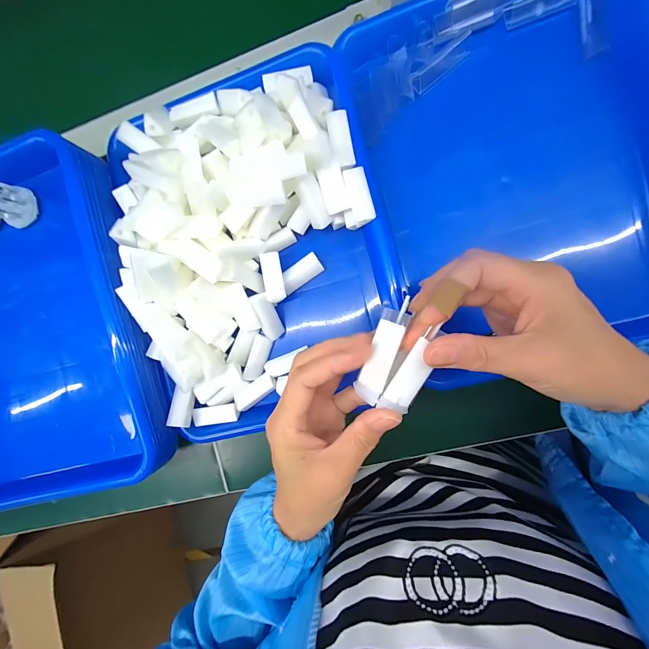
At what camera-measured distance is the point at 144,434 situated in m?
0.276

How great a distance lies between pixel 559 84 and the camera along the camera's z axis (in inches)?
10.46

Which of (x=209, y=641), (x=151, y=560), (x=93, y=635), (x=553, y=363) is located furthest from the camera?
(x=151, y=560)

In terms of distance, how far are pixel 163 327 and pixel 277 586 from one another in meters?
0.223

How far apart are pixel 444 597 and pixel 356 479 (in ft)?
0.574

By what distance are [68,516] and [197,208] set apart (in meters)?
0.372

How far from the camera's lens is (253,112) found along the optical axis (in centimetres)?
23.0

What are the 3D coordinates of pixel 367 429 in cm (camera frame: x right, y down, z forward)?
(2.7, 6.7, 19.3)

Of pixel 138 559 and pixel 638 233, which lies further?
pixel 138 559

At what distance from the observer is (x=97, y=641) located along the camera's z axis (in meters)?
0.869

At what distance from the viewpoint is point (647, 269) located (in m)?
0.263

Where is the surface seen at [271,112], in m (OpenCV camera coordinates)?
(-0.042, -0.170, 0.243)

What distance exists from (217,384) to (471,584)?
249 millimetres

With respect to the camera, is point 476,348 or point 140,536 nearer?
point 476,348

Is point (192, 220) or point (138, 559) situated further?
point (138, 559)

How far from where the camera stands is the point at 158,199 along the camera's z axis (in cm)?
24.8

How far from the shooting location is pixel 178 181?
0.247 m

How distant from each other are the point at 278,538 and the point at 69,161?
0.359m

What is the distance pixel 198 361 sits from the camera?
26.7 centimetres

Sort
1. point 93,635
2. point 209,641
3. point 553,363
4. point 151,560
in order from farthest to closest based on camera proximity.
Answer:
point 151,560 → point 93,635 → point 209,641 → point 553,363

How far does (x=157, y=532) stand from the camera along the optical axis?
1042 millimetres

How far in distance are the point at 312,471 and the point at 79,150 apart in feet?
1.161

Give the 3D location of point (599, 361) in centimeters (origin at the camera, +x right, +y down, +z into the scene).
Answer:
(15.1, 2.0, 16.7)
